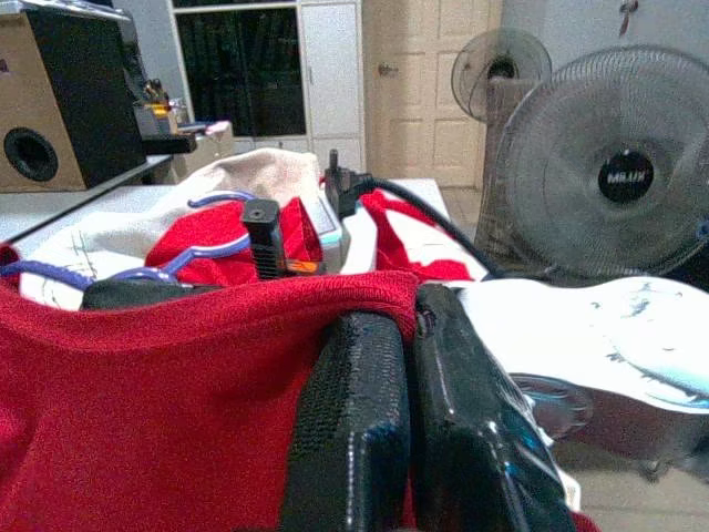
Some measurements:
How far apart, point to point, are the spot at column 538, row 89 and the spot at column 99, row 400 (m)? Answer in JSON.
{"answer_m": 0.882}
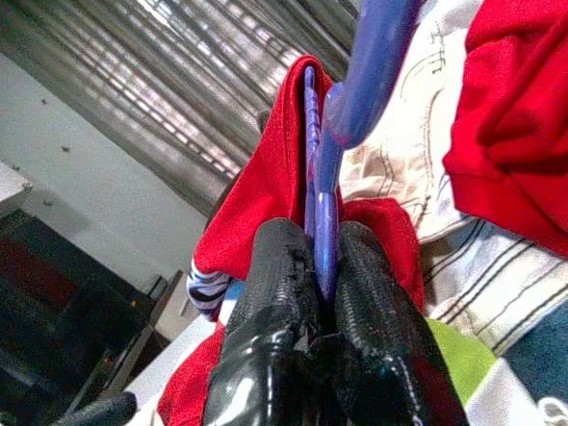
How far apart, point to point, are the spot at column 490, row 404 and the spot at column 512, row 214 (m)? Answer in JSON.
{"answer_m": 0.081}
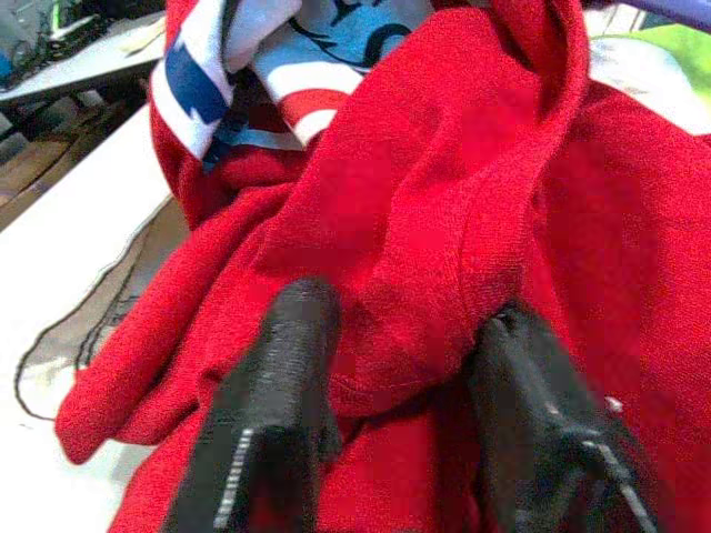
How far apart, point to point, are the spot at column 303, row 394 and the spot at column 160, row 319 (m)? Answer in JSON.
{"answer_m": 0.084}
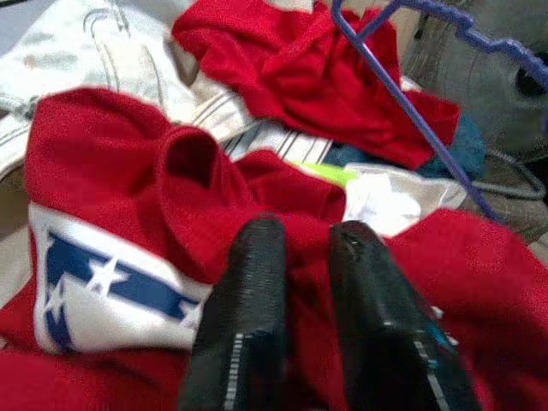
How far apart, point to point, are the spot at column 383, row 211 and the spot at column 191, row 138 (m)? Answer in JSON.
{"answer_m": 0.137}
